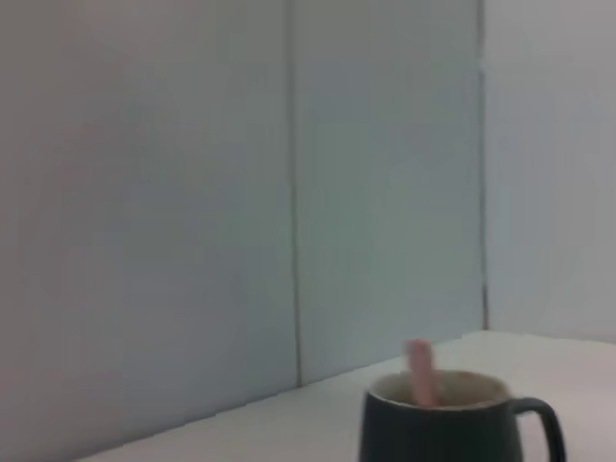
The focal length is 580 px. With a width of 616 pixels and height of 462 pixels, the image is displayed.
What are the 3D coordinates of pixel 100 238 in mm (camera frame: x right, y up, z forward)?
(-172, -4, 506)

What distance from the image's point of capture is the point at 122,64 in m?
0.51

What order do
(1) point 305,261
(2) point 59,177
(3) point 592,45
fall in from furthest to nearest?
(3) point 592,45, (1) point 305,261, (2) point 59,177

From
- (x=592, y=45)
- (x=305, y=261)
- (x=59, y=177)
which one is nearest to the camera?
(x=59, y=177)

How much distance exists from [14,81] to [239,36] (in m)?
0.22

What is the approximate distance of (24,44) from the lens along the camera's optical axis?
0.46 metres

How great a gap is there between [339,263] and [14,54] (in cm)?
39.3

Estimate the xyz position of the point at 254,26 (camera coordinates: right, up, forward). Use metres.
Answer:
(-0.047, 0.207, 0.590)

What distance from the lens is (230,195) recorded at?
22.80 inches

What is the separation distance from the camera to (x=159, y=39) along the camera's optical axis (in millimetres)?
525

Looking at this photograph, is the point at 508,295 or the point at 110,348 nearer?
the point at 110,348

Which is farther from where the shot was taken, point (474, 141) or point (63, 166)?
point (474, 141)

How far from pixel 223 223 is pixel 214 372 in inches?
5.79

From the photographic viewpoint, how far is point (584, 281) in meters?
0.84

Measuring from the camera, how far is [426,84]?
0.80m

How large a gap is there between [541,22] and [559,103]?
0.13 metres

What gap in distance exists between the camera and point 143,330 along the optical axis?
0.53m

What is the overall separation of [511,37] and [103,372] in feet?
2.52

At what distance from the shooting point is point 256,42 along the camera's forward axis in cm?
59.3

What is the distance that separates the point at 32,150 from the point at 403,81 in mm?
472

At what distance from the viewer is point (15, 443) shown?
477 mm

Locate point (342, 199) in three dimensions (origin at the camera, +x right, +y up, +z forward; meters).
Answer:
(0.048, 0.040, 0.689)

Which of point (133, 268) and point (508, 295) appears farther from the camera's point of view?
point (508, 295)
